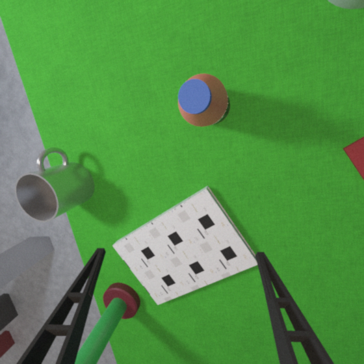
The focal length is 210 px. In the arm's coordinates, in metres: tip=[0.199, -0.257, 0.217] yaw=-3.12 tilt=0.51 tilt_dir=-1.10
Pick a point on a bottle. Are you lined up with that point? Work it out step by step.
Bottle: at (200, 100)
Where the gripper would land: (218, 164)
Error right in the image ≈ -0.009 m
Error up in the image ≈ 0.090 m
Image right, in the arm's axes = (cos(yaw), sin(yaw)) = (cos(-3.12), sin(-3.12)) = (-1.000, -0.022)
Image up, in the arm's axes = (-sin(yaw), cos(yaw)) = (0.022, -1.000)
Move = error right * image right + error up * image up = -0.009 * (-1.000, -0.022) + 0.090 * (0.022, -1.000) = (0.011, -0.090) m
Target = tip + move = (0.199, -0.257) + (0.011, -0.090) = (0.210, -0.347) m
Length of the move = sqrt(0.011^2 + (-0.090)^2) = 0.091 m
Lined up (within 0.02 m)? 0.091 >= 0.02, so no
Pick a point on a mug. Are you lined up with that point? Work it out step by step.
Mug: at (63, 183)
Where the gripper would land: (218, 164)
Error right in the image ≈ -0.259 m
Error up in the image ≈ -0.037 m
Image right, in the arm's axes = (cos(yaw), sin(yaw)) = (cos(-3.12), sin(-3.12)) = (-1.000, -0.022)
Image up, in the arm's axes = (-sin(yaw), cos(yaw)) = (0.022, -1.000)
Move = error right * image right + error up * image up = -0.259 * (-1.000, -0.022) + (-0.037) * (0.022, -1.000) = (0.258, 0.043) m
Target = tip + move = (0.199, -0.257) + (0.258, 0.043) = (0.457, -0.214) m
Length of the move = sqrt(0.258^2 + 0.043^2) = 0.262 m
Lined up (within 0.02 m)? 0.262 >= 0.02, so no
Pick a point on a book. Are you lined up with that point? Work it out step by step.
Book: at (186, 248)
Where the gripper would land: (218, 164)
Error right in the image ≈ -0.048 m
Error up in the image ≈ -0.166 m
Image right, in the arm's axes = (cos(yaw), sin(yaw)) = (cos(-3.12), sin(-3.12)) = (-1.000, -0.022)
Image up, in the arm's axes = (-sin(yaw), cos(yaw)) = (0.022, -1.000)
Move = error right * image right + error up * image up = -0.048 * (-1.000, -0.022) + (-0.166) * (0.022, -1.000) = (0.044, 0.167) m
Target = tip + move = (0.199, -0.257) + (0.044, 0.167) = (0.243, -0.090) m
Length of the move = sqrt(0.044^2 + 0.167^2) = 0.173 m
Lined up (within 0.02 m)? 0.173 >= 0.02, so no
